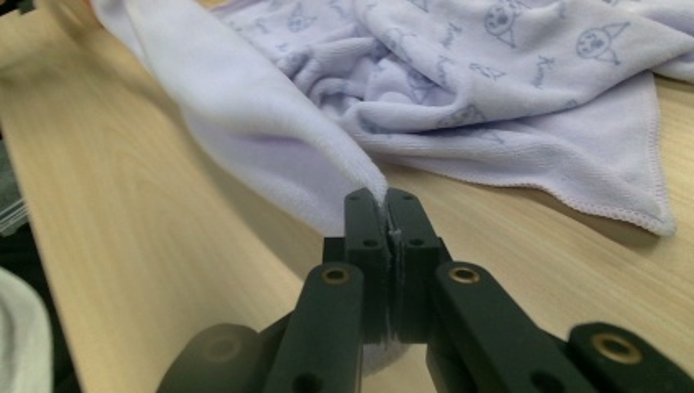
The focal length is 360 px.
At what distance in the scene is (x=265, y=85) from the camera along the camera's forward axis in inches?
6.44

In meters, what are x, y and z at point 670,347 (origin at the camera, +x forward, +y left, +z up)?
(0.142, -0.129, -0.061)

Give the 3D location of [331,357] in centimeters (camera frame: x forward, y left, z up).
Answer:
(5.0, 0.2, -2.3)

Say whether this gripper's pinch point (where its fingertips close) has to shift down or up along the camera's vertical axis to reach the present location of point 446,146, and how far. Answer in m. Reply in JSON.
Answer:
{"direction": "up", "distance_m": 0.034}

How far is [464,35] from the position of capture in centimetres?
24.5

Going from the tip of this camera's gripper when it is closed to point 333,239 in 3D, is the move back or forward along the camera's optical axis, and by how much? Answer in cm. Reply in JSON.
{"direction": "back", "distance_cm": 2.1}

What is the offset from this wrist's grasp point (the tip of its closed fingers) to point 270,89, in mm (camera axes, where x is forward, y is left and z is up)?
(48, 43, 55)

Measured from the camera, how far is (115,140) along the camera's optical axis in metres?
0.279

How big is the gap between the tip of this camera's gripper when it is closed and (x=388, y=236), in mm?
20

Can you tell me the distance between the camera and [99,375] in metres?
0.172

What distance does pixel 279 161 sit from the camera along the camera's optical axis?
162 mm

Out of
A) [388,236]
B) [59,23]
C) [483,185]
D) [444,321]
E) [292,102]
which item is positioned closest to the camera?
[444,321]

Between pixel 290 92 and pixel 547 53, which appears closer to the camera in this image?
pixel 290 92

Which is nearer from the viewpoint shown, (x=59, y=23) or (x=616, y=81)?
(x=616, y=81)

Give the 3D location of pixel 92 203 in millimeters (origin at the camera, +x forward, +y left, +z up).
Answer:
(242, 174, -5)

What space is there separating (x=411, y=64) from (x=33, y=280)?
0.353 meters

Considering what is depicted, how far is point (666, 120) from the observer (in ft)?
0.669

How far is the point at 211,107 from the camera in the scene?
0.561ft

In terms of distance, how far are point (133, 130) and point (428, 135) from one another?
231mm

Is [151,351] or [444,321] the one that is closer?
[444,321]

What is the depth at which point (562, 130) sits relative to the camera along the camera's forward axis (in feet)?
0.691

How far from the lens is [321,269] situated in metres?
0.071

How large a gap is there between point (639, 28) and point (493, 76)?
9.4 centimetres

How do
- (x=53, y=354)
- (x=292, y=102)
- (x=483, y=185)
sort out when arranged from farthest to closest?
1. (x=53, y=354)
2. (x=483, y=185)
3. (x=292, y=102)

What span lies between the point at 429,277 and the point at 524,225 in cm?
13.0

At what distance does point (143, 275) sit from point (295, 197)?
113mm

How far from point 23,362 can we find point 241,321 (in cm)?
18.4
